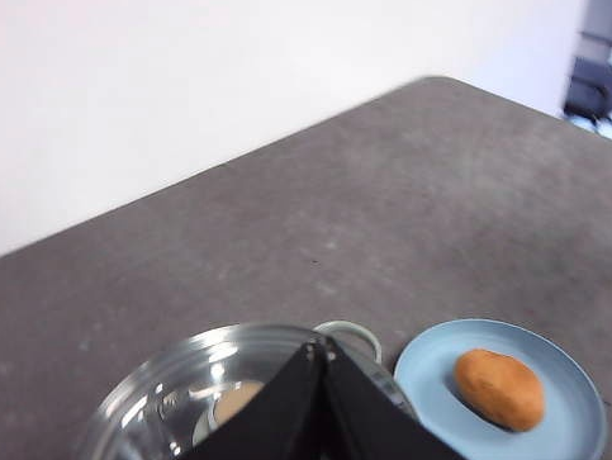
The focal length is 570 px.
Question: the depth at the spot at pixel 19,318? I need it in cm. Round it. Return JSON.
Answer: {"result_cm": 70}

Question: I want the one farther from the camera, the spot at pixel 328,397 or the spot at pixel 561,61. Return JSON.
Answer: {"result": "spot at pixel 561,61"}

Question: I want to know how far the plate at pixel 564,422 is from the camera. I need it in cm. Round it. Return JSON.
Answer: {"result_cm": 56}

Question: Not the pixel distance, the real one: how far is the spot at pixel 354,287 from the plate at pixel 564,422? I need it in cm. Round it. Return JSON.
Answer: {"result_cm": 28}

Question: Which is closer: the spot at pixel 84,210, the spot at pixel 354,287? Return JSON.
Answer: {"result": "spot at pixel 354,287"}

